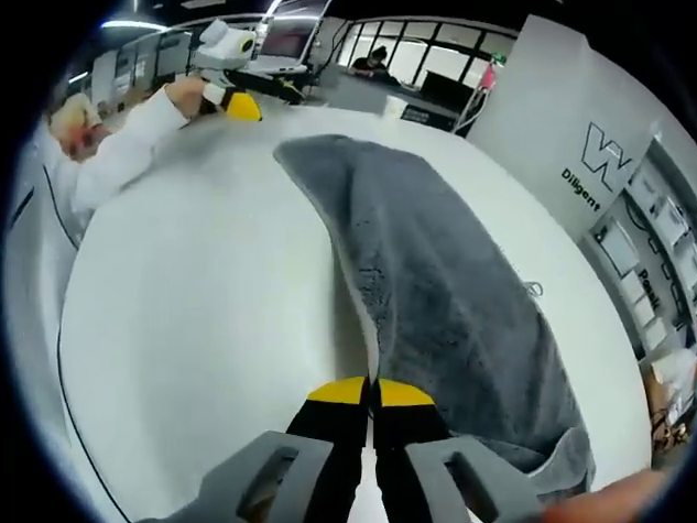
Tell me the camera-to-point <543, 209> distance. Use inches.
23.4 in
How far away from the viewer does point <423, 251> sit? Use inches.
9.7 in
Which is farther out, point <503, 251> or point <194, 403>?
point <503, 251>
